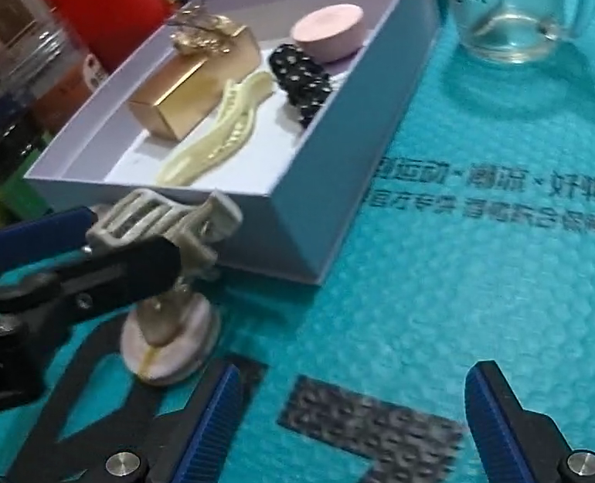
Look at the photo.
How far into the scene is the clip at <163, 210>, counting from the camera? No need to be exact.
Roughly 20cm from the viewpoint.

Work out whether the spot at <120, 175> or the spot at <233, 303> is the more distant one.
The spot at <120, 175> is farther.

what's the real distance the clip at <163, 210> to the spot at <426, 33>
No need to be exact.
Just about 21cm.

Looking at this photo, what's the depth of the spot at <426, 33>? No need to be exact.
It's about 28cm away.

Is it the spot at <343, 103> or the spot at <228, 199> that's farther from the camera?
The spot at <343, 103> is farther.

The spot at <52, 61> is how far from the camera? No need to be exact.
Looks like 34cm.

